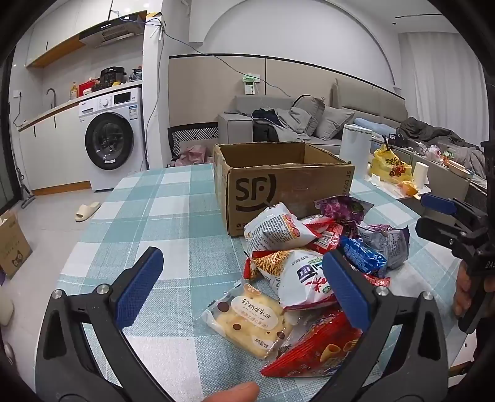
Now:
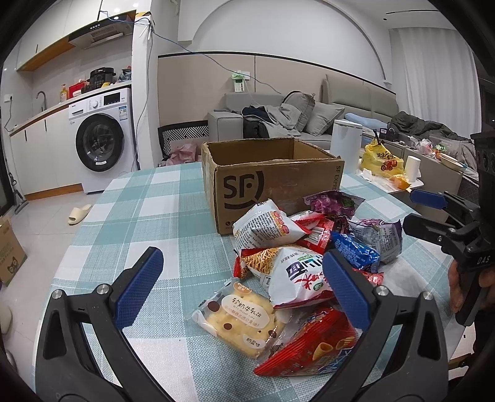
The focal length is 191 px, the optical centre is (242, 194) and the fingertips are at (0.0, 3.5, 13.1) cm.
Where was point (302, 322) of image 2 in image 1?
[310, 325]
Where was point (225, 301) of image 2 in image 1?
[235, 302]
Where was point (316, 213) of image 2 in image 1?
[326, 218]
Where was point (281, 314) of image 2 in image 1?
[290, 315]
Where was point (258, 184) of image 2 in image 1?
[270, 187]
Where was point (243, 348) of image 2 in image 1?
[252, 349]
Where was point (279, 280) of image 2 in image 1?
[289, 282]
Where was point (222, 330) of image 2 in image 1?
[231, 331]
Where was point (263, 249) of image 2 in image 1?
[274, 251]
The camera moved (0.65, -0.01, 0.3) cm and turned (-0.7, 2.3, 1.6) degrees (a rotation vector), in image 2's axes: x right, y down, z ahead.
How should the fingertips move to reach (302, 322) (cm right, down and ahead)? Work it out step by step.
Same point in image 1: (310, 325)
Lens distortion: too large to triangulate
Depth ≈ 16.6 cm
Right of the camera ≈ 6.6 cm
Down from the camera ≈ 14.1 cm
From the fingertips = (right, down, depth) − fingertips = (6.6, 14.1, 16.6) − (0.0, 3.5, 13.1) = (6.6, 10.6, 3.5) cm
Would closing now pinch that exact spot? no
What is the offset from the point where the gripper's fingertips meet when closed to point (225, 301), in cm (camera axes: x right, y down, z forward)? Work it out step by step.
Same point in image 1: (235, 302)
Lens distortion: too large to triangulate
Depth ≈ 18.7 cm
Right of the camera ≈ -1.9 cm
Down from the camera ≈ 12.0 cm
From the fingertips = (right, down, depth) − fingertips = (-1.9, 12.0, 18.7) − (0.0, 3.5, 13.1) = (-1.9, 8.5, 5.6) cm
Would closing now pinch that exact spot? no
